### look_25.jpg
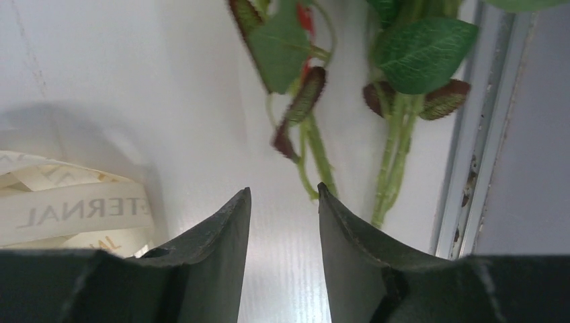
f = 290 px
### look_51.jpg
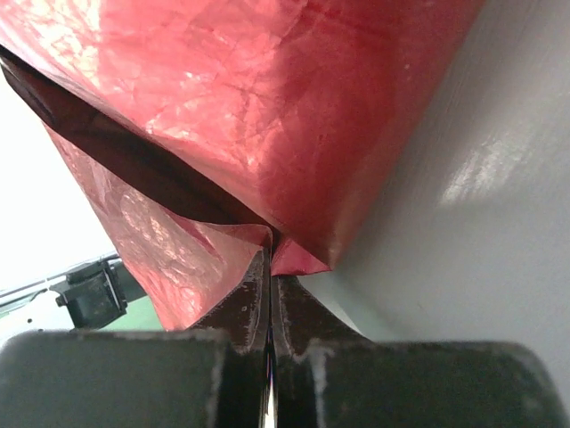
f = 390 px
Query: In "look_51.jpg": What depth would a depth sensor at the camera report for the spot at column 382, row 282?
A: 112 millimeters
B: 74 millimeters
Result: A
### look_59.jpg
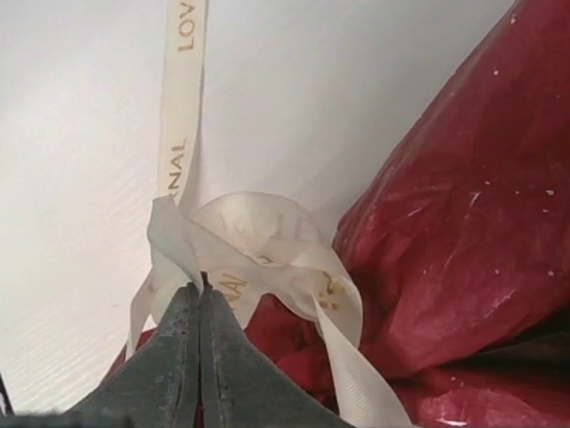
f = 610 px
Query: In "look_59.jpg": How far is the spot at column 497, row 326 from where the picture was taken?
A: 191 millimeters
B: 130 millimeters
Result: A
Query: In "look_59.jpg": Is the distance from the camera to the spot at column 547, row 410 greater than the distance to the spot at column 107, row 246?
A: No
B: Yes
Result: A
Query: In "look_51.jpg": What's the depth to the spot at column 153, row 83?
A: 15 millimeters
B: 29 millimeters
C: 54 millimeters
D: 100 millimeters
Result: D
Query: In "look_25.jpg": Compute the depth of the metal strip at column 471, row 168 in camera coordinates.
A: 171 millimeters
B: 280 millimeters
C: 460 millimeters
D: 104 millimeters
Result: A
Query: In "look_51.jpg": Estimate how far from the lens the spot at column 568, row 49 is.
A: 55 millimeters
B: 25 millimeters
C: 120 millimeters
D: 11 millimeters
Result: A
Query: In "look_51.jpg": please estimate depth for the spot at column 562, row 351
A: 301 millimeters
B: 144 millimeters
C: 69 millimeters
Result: C
